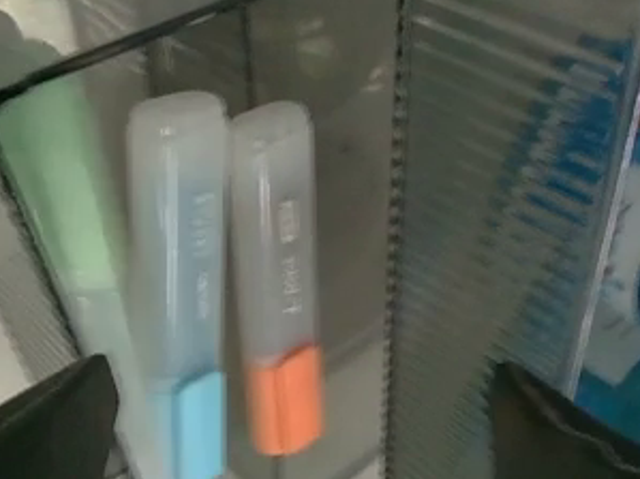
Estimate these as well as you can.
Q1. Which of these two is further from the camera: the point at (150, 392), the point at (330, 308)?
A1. The point at (330, 308)

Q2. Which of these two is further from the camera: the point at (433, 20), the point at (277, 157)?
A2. The point at (277, 157)

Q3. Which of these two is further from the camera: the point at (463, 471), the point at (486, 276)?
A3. The point at (463, 471)

